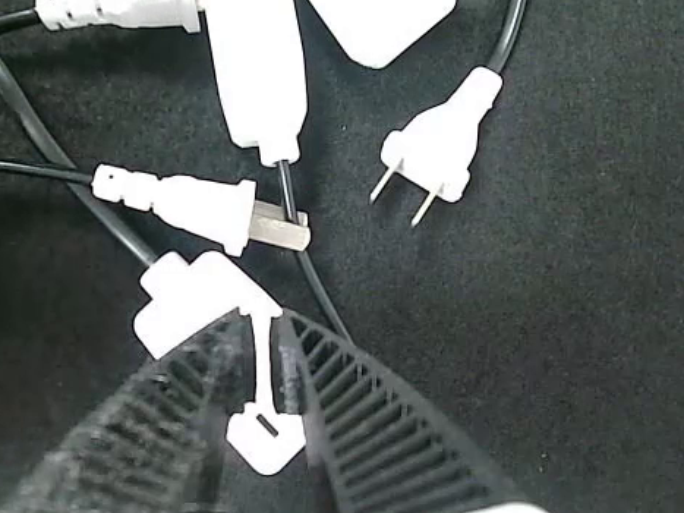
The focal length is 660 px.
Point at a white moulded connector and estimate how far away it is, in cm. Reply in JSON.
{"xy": [255, 436], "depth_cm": 15.1}
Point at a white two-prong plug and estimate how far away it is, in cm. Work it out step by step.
Position in the image: (435, 154)
Opposite edges: (400, 129), (474, 155)
Size in pixels = sqrt((474 - 400)^2 + (155 - 129)^2) = 78 px
Actual size ≈ 2.1 cm
Depth = focal length * actual size / size in pixels = 660 * 2.1 / 78 = 17.8 cm
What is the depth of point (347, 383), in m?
0.113
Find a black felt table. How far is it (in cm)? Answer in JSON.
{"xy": [648, 268], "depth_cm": 19.1}
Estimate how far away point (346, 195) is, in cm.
18.3
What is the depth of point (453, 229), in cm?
18.6
